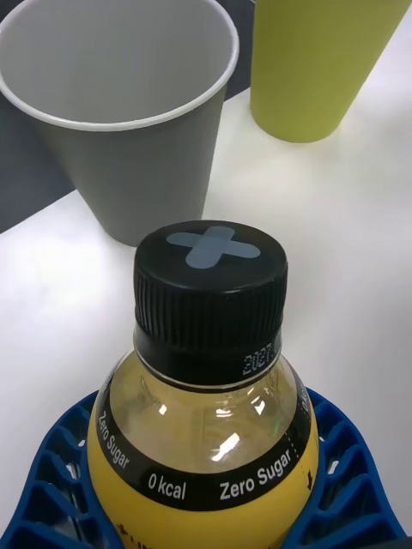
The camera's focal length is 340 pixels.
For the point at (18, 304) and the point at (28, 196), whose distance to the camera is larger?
The point at (28, 196).
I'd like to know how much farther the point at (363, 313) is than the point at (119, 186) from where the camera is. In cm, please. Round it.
11 centimeters.
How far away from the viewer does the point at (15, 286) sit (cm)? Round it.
44 centimeters.
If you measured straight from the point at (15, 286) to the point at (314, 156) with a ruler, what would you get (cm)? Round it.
48 centimeters.
